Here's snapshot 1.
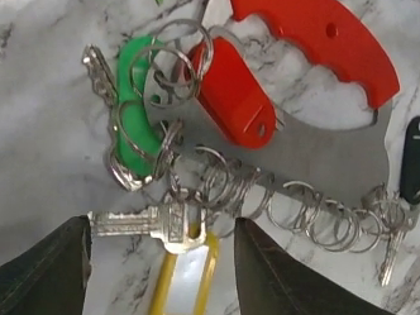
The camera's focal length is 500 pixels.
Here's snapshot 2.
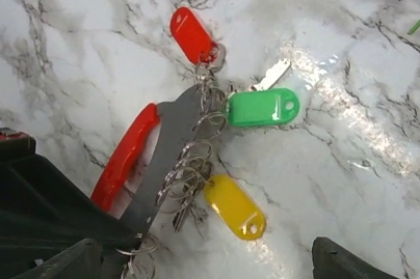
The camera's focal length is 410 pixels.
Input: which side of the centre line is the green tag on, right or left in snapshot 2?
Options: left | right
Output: right
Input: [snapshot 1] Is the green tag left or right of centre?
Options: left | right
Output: left
